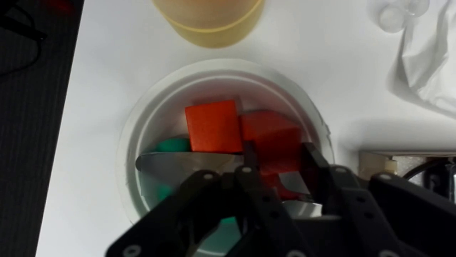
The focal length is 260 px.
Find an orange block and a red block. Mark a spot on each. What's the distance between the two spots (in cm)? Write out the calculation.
Orange block: at (212, 121), depth ≈ 19.4 cm
Red block: at (274, 133), depth ≈ 16.0 cm
Gap in the image plane ≈ 4.1 cm
Depth gap = 19.4 − 16.0 = 3.4 cm
Distance = √(gap in the image plane² + depth gap²) = √(4.1² + 3.4²) = 5.3 cm
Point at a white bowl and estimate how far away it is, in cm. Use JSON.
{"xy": [219, 79], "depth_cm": 18.7}
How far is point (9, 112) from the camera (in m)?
1.089
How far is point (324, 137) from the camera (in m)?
0.177
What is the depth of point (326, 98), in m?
0.238
